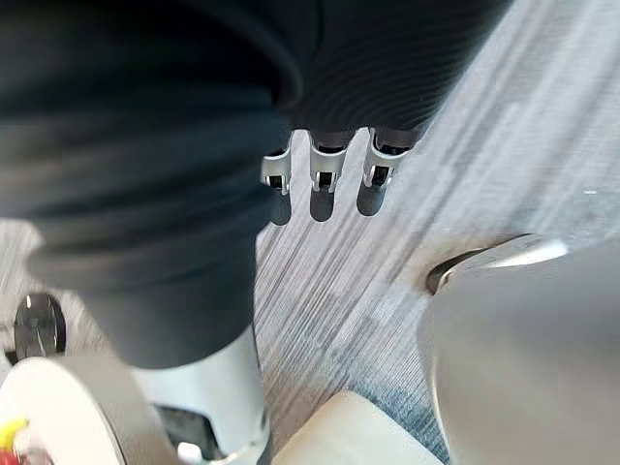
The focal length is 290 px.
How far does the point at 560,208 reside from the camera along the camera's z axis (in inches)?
17.29

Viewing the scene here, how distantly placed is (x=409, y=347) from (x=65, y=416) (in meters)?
0.665

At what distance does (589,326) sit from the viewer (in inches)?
6.22

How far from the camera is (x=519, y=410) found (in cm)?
16.3

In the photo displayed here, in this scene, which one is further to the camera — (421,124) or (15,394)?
(15,394)

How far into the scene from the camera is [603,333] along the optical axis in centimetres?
15.0

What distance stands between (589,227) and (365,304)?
0.357 meters

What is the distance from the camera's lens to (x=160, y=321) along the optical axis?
2.47 inches

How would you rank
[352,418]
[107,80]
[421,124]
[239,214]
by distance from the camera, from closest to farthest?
1. [107,80]
2. [239,214]
3. [421,124]
4. [352,418]

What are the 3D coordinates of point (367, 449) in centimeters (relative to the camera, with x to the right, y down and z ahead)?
(10.5, 33.1, 47.4)

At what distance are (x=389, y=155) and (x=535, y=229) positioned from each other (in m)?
0.452

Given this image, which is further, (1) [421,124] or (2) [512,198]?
(2) [512,198]

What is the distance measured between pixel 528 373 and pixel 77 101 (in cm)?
22.9

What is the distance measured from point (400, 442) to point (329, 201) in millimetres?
531

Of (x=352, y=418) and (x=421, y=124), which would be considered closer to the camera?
(x=421, y=124)

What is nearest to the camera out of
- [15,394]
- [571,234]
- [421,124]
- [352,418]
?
[421,124]

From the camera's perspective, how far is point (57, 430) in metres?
0.569

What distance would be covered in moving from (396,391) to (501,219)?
0.348 m

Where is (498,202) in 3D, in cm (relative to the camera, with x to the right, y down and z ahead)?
(31.5, -6.6, 47.3)

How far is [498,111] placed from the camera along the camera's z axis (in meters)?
0.472

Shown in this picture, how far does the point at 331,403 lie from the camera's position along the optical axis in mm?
562

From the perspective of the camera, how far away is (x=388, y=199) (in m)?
0.546

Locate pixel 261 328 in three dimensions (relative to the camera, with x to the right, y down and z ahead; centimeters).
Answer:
(-9.4, 19.2, 66.4)
